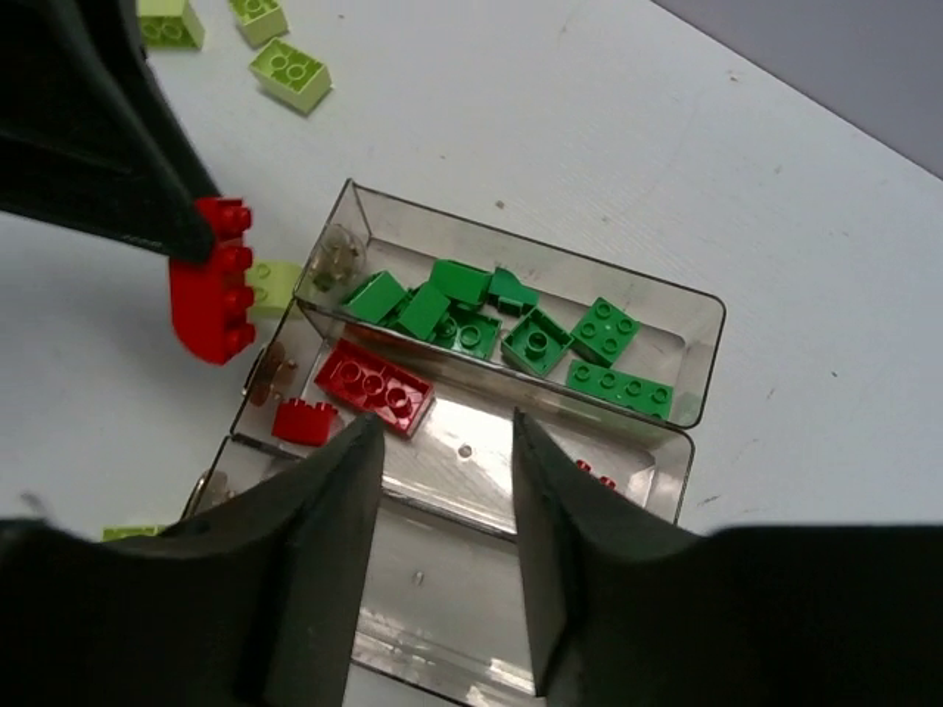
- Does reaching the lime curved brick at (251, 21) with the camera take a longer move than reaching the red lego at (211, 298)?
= yes
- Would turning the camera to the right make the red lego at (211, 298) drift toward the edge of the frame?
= yes
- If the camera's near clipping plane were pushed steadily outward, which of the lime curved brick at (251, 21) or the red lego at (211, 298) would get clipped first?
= the red lego
